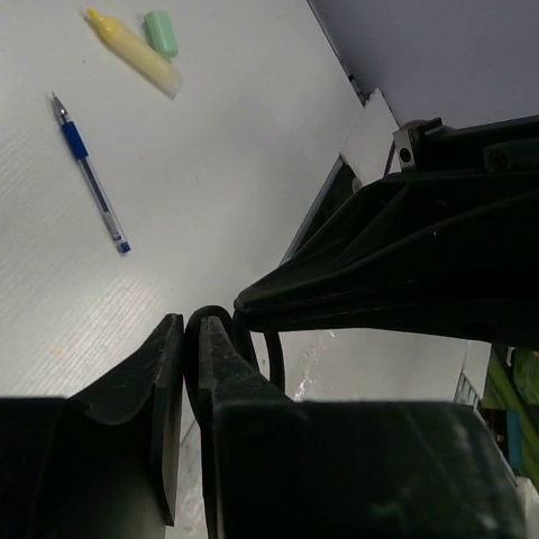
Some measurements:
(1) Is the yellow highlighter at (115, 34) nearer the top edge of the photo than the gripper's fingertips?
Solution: yes
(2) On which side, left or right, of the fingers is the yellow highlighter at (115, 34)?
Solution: left
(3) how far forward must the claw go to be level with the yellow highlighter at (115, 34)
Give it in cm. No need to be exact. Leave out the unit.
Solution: 32
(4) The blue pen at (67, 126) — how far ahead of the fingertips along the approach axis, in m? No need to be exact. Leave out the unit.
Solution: 0.23
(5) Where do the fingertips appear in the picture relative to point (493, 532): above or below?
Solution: above
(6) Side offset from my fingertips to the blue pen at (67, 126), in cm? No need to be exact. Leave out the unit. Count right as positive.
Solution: -11
